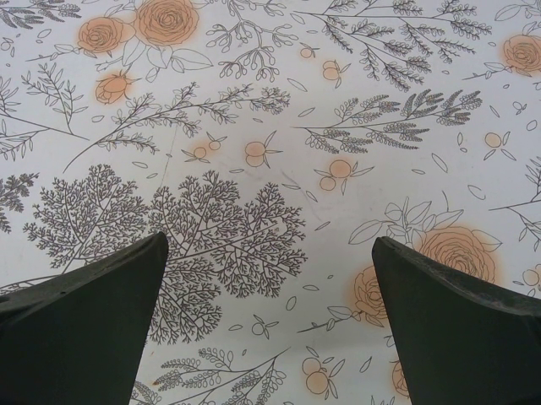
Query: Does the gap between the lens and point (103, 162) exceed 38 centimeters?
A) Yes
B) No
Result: B)
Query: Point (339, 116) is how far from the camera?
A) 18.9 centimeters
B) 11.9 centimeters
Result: A)
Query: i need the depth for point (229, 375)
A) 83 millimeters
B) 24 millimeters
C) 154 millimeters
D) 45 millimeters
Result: C)
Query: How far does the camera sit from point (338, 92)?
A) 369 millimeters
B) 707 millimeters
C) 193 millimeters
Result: C)
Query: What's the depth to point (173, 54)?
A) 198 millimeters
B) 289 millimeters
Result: A)
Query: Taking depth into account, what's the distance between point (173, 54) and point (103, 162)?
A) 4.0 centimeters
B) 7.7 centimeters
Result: B)
